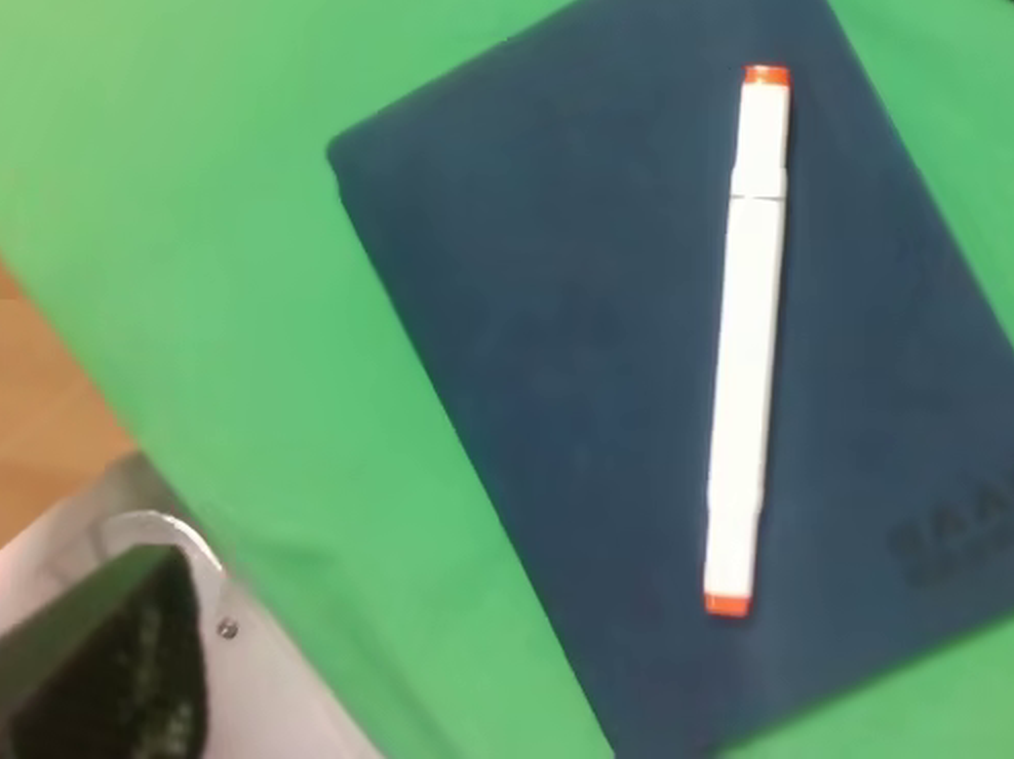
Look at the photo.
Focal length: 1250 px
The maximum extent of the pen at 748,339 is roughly 164 mm.
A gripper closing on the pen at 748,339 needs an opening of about 16 mm.
